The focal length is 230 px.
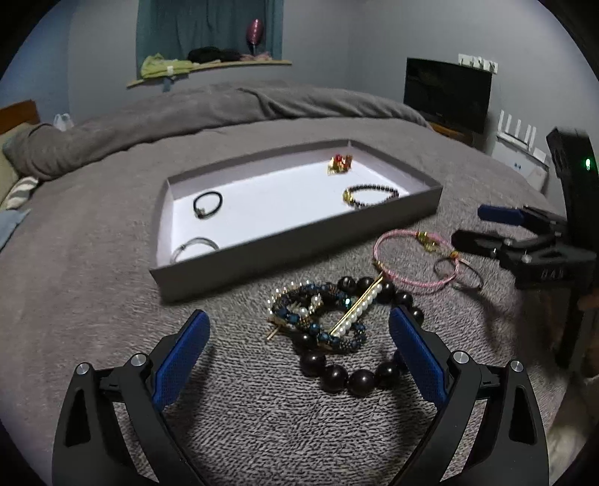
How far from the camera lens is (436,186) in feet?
0.70

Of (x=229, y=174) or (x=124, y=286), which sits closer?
(x=124, y=286)

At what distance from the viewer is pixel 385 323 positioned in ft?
0.46

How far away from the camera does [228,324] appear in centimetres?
13.7

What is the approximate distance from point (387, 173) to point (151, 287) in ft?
1.04

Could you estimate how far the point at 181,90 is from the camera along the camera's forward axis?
910 mm

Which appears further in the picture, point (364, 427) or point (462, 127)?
point (462, 127)

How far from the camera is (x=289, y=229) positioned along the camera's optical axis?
157 millimetres

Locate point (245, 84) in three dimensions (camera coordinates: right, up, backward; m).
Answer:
(-0.296, 0.884, -1.000)

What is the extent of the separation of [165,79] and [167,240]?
86.48 inches

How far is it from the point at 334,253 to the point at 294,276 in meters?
0.04

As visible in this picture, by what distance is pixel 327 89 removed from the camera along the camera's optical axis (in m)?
0.74

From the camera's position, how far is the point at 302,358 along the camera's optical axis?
11.4 cm

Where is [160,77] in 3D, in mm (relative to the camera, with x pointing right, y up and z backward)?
(-1248, 1522, -1352)

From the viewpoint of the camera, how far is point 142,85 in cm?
131.8

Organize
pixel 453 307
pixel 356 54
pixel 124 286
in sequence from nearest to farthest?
pixel 453 307 → pixel 124 286 → pixel 356 54

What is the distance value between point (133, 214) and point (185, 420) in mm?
269

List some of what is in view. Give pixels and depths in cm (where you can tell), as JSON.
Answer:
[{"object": "black cord bracelet", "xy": [208, 204]}, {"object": "grey tray", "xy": [300, 245], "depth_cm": 17.1}, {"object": "black screen", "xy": [447, 94], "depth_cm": 105.7}, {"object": "thin silver bangle", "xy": [195, 247]}, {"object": "pearl clip", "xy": [358, 311], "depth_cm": 13.9}]
